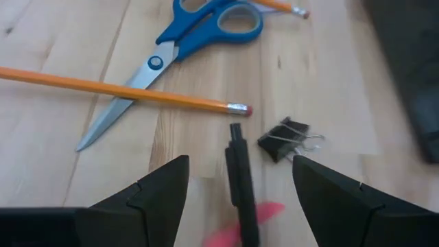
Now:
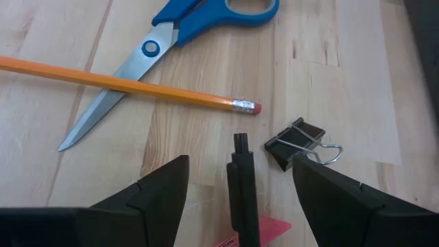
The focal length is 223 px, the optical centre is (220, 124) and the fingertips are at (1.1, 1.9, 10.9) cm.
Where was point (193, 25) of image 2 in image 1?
[191, 43]
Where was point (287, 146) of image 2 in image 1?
[277, 140]
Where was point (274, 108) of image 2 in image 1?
[264, 110]
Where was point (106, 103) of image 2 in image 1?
[117, 109]
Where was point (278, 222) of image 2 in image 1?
[272, 203]
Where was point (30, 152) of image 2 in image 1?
[50, 153]
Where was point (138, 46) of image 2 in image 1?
[144, 61]
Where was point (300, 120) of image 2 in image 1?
[287, 118]
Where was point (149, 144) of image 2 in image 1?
[155, 144]
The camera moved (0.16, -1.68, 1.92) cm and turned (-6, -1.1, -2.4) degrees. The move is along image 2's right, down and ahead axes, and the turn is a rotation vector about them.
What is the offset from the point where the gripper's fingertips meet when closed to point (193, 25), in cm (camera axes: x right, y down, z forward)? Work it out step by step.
Match in image 1: (191, 43)
Lens distortion: small, but the point shifts too little to triangulate reliably
Depth ≈ 15.1 cm
Right of the camera = (x − centre x) × depth ÷ focal length = (193 − 220) × 15.1 ÷ 223 = -1.8 cm
Down from the camera = (y − centre y) × depth ÷ focal length = (25 − 124) × 15.1 ÷ 223 = -6.7 cm
From the fingertips = (right, down, depth) − fingertips = (-1.8, -6.7, 15.1) − (1.1, 1.9, 10.9) = (-2.9, -8.6, 4.2) cm
Between the fingers? no
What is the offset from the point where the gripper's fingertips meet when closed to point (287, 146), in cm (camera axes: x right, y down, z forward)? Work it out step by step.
Match in image 1: (277, 140)
Lens distortion: small
Without the rotation = (277, 140) rotated by (6, 1.1, 2.4) degrees = (281, 119)
Parallax in y = 119 − 146 = -27 px
Pixels from centre = 119 − 124 = -5 px
Depth = (focal length × move down − pixels from centre × move ahead) ÷ parallax = (223 × (-1.68) − (-5) × 1.92) ÷ (-27) = (-374.64 − (-9.6)) ÷ (-27) = -365.04 ÷ (-27) = 13.5 cm
Right of the camera = (x − centre x) × depth ÷ focal length = (287 − 220) × 13.5 ÷ 223 = 4.1 cm
Down from the camera = (y − centre y) × depth ÷ focal length = (146 − 124) × 13.5 ÷ 223 = 1.3 cm
From the fingertips = (right, down, depth) − fingertips = (4.1, 1.3, 13.5) − (1.1, 1.9, 10.9) = (3.0, -0.6, 2.6) cm
Between the fingers? no
